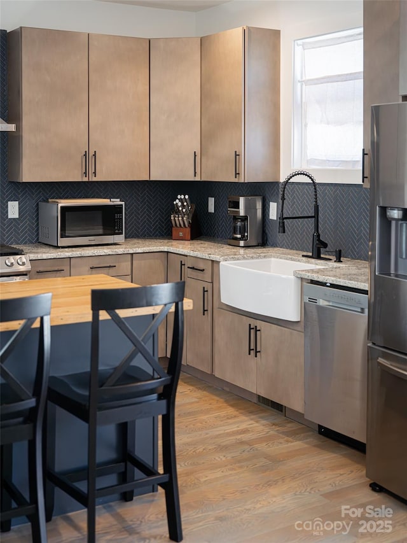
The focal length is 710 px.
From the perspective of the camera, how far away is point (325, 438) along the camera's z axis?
12.6 ft

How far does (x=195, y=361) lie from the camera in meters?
4.84

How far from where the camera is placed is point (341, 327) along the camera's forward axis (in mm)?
3541

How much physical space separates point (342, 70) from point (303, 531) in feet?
9.27

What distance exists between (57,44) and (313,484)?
3278 millimetres

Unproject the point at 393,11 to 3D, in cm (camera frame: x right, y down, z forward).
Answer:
(91, -124, 336)

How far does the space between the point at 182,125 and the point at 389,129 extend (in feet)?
7.87

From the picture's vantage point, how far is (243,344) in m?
4.34

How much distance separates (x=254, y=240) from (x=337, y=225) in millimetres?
737

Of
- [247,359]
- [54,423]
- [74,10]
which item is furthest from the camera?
[74,10]

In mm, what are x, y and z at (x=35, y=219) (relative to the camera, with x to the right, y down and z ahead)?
(-1227, -377, 5168)

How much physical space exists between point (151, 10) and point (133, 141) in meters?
1.12

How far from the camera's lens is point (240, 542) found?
2.75 metres

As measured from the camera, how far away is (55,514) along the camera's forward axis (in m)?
2.93

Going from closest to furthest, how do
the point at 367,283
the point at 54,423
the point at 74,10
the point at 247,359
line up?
the point at 54,423 < the point at 367,283 < the point at 247,359 < the point at 74,10

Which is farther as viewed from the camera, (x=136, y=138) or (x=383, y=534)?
(x=136, y=138)

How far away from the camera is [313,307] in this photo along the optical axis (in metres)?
3.73

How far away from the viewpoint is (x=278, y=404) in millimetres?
4273

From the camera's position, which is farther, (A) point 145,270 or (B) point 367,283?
(A) point 145,270

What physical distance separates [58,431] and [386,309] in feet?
4.89

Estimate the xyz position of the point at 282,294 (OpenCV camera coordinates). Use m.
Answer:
(0.44, 0.13, 3.94)

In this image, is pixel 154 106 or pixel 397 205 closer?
pixel 397 205

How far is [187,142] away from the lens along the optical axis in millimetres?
5168
